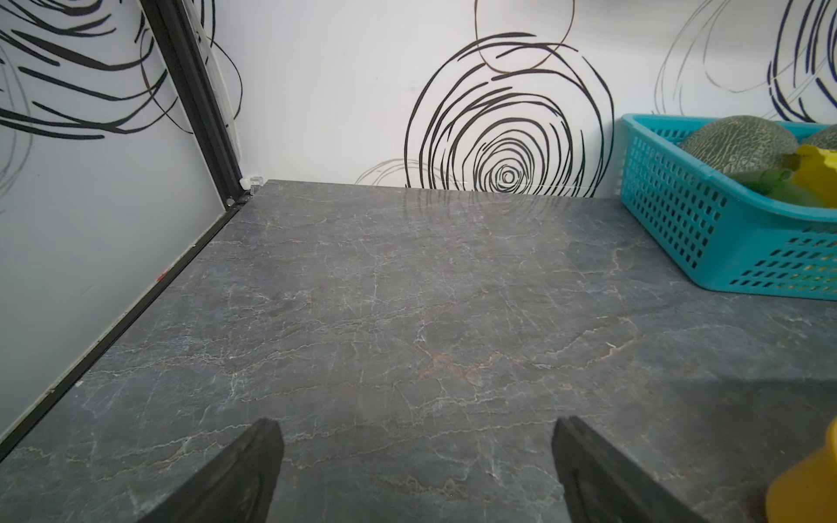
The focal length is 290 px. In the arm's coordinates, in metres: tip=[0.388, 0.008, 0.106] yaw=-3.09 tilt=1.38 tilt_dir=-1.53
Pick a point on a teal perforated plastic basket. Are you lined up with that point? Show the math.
Teal perforated plastic basket: at (751, 244)
Going straight down, the gripper lands at: (406, 520)
Gap right in the image ≈ 0.292 m
Gap up in the image ≈ 0.162 m
Image right, in the arm's axes = (cos(yaw), sin(yaw)) = (cos(-3.09), sin(-3.09)) = (-0.999, -0.052)
Image up, in the arm's axes = (-sin(yaw), cos(yaw)) = (0.052, -0.999)
Move = gap right × image right + gap up × image up = 0.292 × (-0.999, -0.052) + 0.162 × (0.052, -0.999) = (-0.283, -0.177) m
Goal = tip + move = (0.388, 0.008) + (-0.283, -0.177) = (0.105, -0.169) m
Length of the move = √((-0.283)² + (-0.177)²) = 0.334 m
Lined up (within 0.02 m)? 0.334 ≥ 0.02, so no
